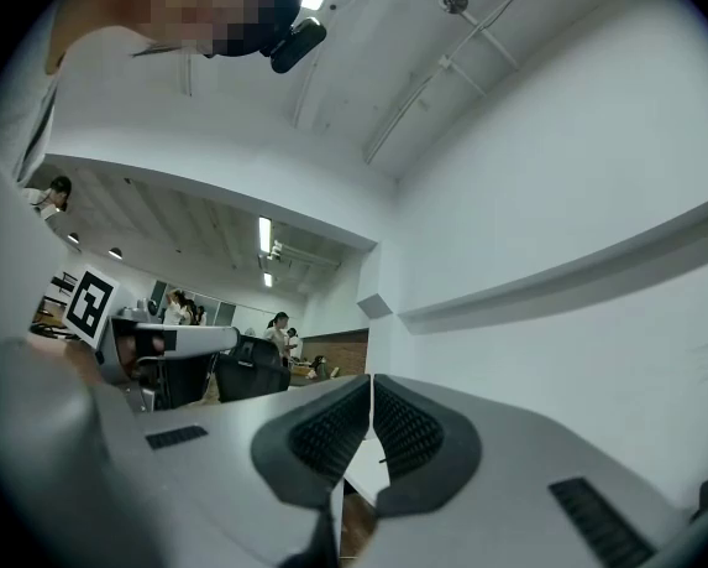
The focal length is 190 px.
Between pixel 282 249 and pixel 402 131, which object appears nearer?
pixel 402 131

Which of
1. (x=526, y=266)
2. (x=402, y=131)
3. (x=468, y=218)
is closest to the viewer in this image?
(x=526, y=266)

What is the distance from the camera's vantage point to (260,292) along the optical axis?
568.2cm

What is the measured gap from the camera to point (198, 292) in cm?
488.8

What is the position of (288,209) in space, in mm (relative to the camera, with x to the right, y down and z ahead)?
(-550, -611, 1456)

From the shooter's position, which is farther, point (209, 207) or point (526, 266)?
point (209, 207)

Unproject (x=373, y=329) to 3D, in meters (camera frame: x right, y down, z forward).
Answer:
(0.182, 0.430, 1.712)

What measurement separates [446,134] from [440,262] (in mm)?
1347

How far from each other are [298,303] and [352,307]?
3973 millimetres

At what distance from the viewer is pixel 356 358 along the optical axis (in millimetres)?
2395

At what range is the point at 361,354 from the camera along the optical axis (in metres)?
2.31

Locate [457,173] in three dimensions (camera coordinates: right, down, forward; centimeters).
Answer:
(76.6, -83.1, 114.7)

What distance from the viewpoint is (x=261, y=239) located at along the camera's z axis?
326.4cm

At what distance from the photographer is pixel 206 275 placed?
16.624 ft

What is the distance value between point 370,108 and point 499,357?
240.6 centimetres

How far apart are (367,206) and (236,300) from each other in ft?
17.57

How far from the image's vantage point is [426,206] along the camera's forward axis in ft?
4.71

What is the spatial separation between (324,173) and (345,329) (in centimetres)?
192.7

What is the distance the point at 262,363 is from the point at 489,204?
164.3cm

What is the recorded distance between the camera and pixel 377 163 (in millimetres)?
1917

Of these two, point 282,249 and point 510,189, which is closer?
point 510,189

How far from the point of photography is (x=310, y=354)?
4.69 m

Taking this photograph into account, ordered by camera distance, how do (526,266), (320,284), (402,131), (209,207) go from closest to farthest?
1. (526,266)
2. (402,131)
3. (209,207)
4. (320,284)
